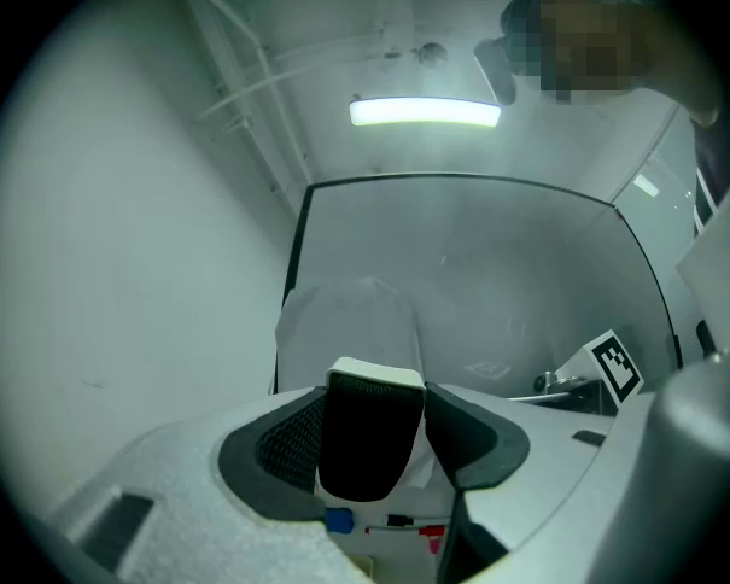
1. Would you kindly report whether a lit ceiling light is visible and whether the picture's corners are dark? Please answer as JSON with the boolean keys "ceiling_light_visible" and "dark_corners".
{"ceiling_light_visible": true, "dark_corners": true}
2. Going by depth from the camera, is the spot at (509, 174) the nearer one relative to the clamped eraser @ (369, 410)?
no
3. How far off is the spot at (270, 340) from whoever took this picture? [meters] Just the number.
1.81
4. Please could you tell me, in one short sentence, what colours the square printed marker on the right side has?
The square printed marker is black and white.
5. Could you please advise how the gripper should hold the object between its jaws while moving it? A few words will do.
Firmly, without crushing it
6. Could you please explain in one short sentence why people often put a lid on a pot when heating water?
A lid keeps heat in, so the water boils sooner.
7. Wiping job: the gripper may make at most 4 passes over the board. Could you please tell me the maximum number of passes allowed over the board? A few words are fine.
At most 4 passes
